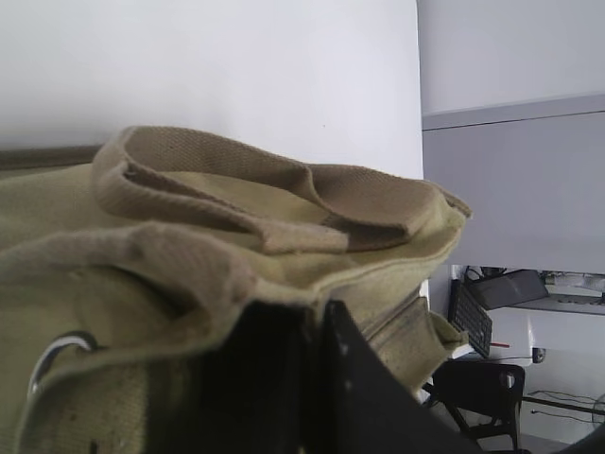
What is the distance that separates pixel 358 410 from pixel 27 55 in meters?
0.246

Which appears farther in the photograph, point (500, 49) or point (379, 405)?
point (500, 49)

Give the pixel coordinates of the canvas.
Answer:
(190, 256)

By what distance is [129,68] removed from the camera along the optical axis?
0.282 m

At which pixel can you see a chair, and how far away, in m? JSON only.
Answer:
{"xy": [482, 388], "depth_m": 1.374}

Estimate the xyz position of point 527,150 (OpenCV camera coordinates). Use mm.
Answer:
(470, -127, 978)

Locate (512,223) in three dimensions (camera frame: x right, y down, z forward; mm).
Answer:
(455, 26, 1013)

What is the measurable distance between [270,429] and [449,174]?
105.7 cm

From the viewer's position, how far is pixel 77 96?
0.256m

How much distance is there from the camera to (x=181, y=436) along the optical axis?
64 millimetres

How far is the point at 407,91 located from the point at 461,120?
482mm

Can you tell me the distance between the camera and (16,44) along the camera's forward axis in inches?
9.11

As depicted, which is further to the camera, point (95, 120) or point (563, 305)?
point (563, 305)

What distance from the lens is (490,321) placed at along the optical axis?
1387 millimetres

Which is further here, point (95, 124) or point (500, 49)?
point (500, 49)

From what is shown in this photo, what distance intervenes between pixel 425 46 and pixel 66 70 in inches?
22.01

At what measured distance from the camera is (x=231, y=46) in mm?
350

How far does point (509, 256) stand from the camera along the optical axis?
3.390 feet

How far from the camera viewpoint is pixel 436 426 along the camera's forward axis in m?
0.068
